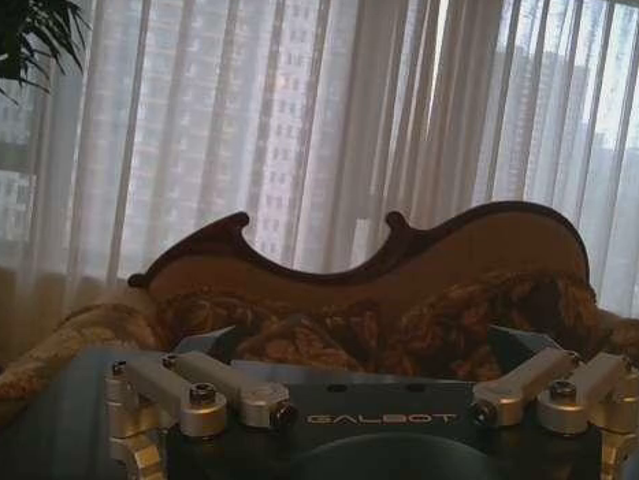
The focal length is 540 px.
Looking through the camera, the surface at 342,264 is about 2.54 m away.
The surface at 528,3 lies at roughly 2.55 m from the camera.
The depth at the surface at 277,64 is 2.40 m.
Straight-line distance, the surface at 29,188 to the surface at 108,157: 0.36 m.
The distance between the camera and the surface at 29,188 comes out to 2.36 m.
Measured from the camera, the surface at 108,157 is 2.36 m away.
In camera coordinates, the surface at 556,162 has a depth of 2.64 m.
Relative to the camera, the surface at 64,309 sits at a depth of 2.40 m.
